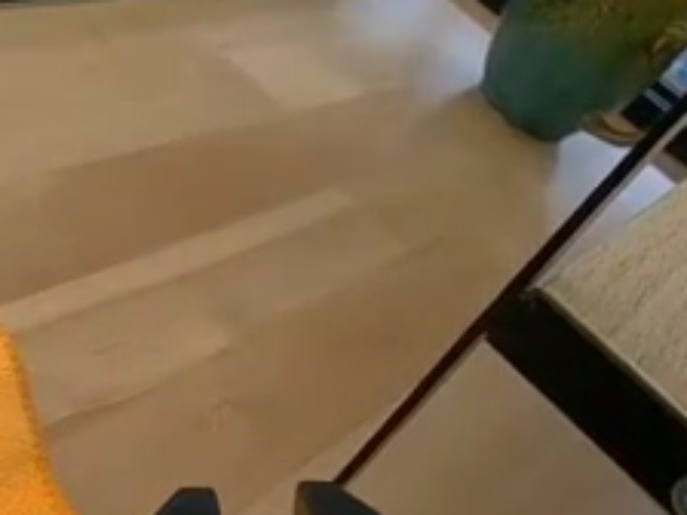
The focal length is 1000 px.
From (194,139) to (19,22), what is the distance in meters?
0.092

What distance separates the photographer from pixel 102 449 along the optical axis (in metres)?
0.280

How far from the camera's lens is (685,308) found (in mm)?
167

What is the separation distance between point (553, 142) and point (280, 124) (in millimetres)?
240

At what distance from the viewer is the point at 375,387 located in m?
0.378

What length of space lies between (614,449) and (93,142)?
29.2cm

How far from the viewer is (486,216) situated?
537mm

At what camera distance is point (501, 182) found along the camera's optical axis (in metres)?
0.582

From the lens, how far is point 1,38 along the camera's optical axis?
1.340ft

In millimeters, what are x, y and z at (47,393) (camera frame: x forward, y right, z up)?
(283, -88, -40)

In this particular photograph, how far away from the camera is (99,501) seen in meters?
0.266

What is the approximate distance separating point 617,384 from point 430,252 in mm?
335

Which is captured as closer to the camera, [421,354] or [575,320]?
[575,320]

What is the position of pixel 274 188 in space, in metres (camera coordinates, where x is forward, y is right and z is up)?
(0.443, -0.032, 0.030)

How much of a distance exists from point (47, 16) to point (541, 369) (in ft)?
1.183

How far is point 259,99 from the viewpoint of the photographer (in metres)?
0.497

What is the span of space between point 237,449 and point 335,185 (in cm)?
19.1

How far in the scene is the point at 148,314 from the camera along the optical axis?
0.336 meters

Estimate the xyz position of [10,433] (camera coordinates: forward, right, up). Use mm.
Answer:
(244, -86, -45)
